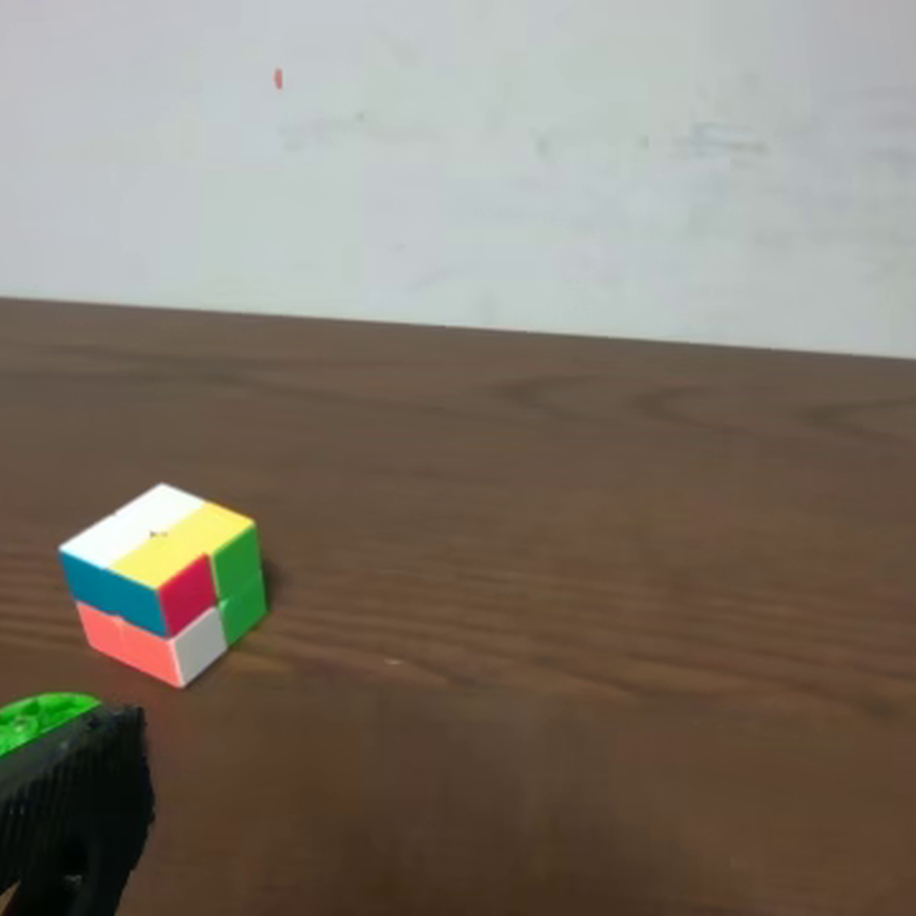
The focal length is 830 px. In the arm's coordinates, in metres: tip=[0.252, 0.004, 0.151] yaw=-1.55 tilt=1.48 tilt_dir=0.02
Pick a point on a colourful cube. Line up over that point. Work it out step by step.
Colourful cube: pixel (169, 583)
Where the gripper would land: below the image
Gap right in the image: about -0.120 m
Gap up in the image: about 0.159 m
Image right, in the arm's axes = (cos(yaw), sin(yaw)) = (cos(-1.55), sin(-1.55)) = (0.021, -1.000)
Image up, in the arm's axes = (-sin(yaw), cos(yaw)) = (1.000, 0.021)
Move = gap right * image right + gap up * image up = -0.120 * (0.021, -1.000) + 0.159 * (1.000, 0.021) = (0.156, 0.123) m
New position = tip + move = (0.252, 0.004) + (0.156, 0.123) = (0.408, 0.127) m
Distance to move = sqrt(0.156^2 + 0.123^2) = 0.199 m
Already lined up (within 0.02 m)? 0.199 >= 0.02, so no
